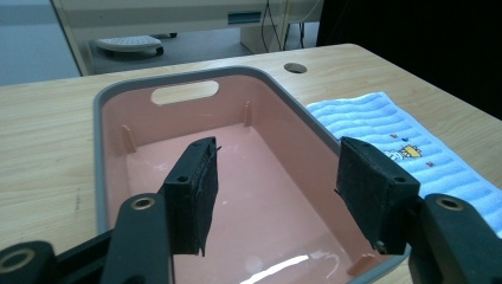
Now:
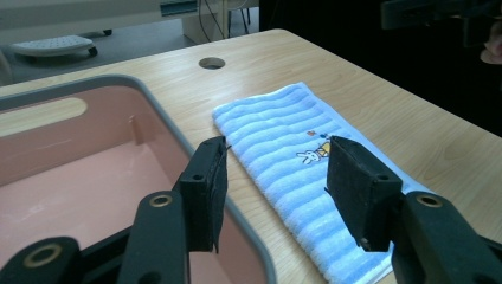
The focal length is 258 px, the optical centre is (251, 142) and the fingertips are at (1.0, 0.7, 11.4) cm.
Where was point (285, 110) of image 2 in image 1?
[368, 114]
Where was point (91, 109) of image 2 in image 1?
[220, 92]
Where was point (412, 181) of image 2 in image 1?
[495, 188]
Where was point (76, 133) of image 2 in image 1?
[204, 109]
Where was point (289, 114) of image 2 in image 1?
[373, 117]
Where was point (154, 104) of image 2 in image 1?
[284, 93]
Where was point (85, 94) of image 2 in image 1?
[220, 79]
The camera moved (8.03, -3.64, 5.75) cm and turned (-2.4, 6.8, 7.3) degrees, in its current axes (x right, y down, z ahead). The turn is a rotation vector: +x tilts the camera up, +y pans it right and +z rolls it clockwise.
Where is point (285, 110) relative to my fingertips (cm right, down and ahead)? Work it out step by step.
Match in image 1: (368, 114)
Lens distortion: small
Without the rotation = (368, 114) rotated by (2.4, -6.8, -7.3) degrees = (329, 92)
Shift in x = 329 - 285 = 44 px
Pixels from centre = 329 - 251 = 78 px
Depth = (focal length * move right - pixels from centre * move ahead) / shift = (258 * 8.03 - 78 * 5.75) / 44 = (2071.74 - 448.5) / 44 = 1623.24 / 44 = 36.9 cm
Right of the camera = (x - centre x) * depth / focal length = (285 - 251) * 36.9 / 258 = 4.9 cm
Down from the camera = (y - centre y) * depth / focal length = (110 - 142) * 36.9 / 258 = -4.6 cm
From the fingertips = (right, down, depth) - fingertips = (4.9, -4.6, 36.9) - (1.0, 0.7, 11.4) = (3.9, -5.3, 25.5) cm
Would closing now pinch that exact spot? no
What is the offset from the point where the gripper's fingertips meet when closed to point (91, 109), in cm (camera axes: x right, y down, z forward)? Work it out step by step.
Match in image 1: (220, 92)
Lens distortion: small
Without the rotation = (220, 92) rotated by (2.4, -6.8, -7.3) degrees = (181, 86)
Shift in x = 181 - 91 = 90 px
Pixels from centre = 181 - 251 = -70 px
Depth = (focal length * move right - pixels from centre * move ahead) / shift = (258 * 8.03 - (-70) * 5.75) / 90 = (2071.74 - (-402.5)) / 90 = 2474.24 / 90 = 27.5 cm
Right of the camera = (x - centre x) * depth / focal length = (91 - 251) * 27.5 / 258 = -17.1 cm
Down from the camera = (y - centre y) * depth / focal length = (109 - 142) * 27.5 / 258 = -3.5 cm
From the fingertips = (right, down, depth) - fingertips = (-17.1, -3.5, 27.5) - (1.0, 0.7, 11.4) = (-18.1, -4.2, 16.1) cm
Would closing now pinch that exact spot? no
